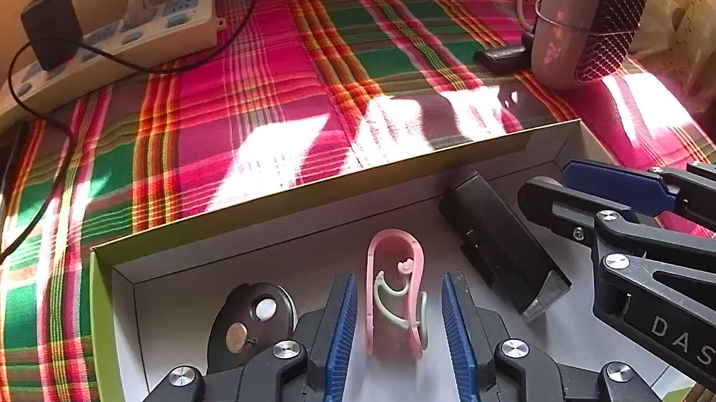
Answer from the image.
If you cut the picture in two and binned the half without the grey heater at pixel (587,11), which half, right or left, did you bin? Left.
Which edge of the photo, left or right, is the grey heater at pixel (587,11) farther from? Left.
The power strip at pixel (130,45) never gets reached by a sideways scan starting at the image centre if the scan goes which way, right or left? Right.
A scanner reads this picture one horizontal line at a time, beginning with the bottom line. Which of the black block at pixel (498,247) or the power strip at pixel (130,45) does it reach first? The black block.
